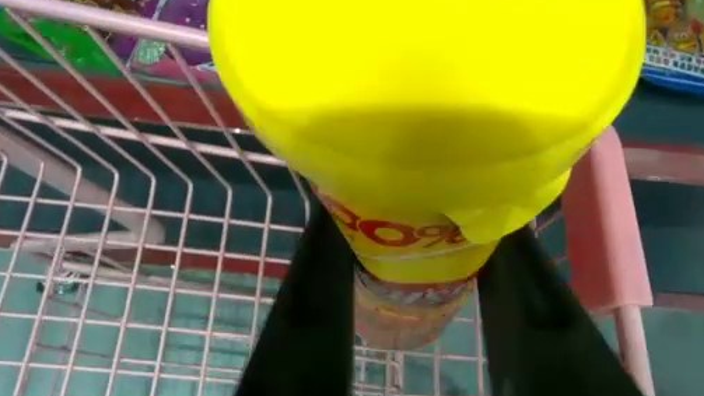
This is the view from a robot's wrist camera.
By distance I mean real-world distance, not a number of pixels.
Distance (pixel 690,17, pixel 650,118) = 118 mm
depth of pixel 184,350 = 790 mm
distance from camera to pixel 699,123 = 425 mm
